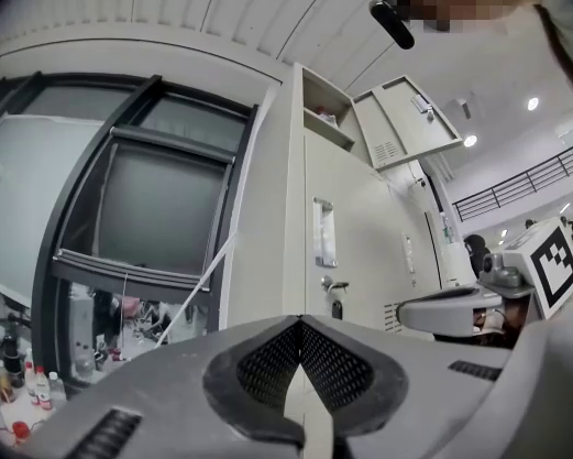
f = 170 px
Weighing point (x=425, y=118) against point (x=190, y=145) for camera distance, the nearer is point (x=425, y=118).
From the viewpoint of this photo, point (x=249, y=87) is 114.5 cm away.
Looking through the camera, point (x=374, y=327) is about 23.3 cm away.
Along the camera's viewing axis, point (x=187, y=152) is 92.9 cm out.
